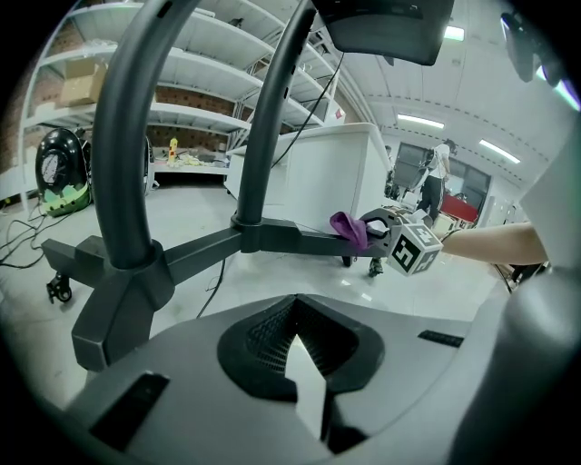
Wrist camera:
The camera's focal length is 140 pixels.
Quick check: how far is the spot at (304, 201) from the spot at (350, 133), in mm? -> 261 millimeters
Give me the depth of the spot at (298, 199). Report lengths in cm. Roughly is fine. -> 49 centimeters
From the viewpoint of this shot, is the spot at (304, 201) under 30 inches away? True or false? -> true
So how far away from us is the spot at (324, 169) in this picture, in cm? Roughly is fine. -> 40 centimeters
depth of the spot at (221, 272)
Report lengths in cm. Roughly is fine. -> 29 centimeters
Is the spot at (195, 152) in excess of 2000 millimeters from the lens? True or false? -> false
